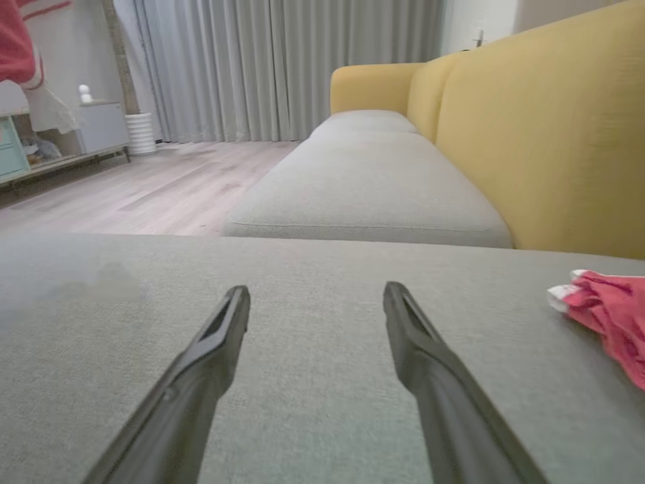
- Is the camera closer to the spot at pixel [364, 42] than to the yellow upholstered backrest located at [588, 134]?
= No.
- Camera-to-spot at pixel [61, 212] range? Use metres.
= 1.8
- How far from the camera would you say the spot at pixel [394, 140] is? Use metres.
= 1.2
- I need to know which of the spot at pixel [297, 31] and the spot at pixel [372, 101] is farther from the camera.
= spot at pixel [297, 31]
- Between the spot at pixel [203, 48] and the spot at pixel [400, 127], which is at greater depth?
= spot at pixel [203, 48]
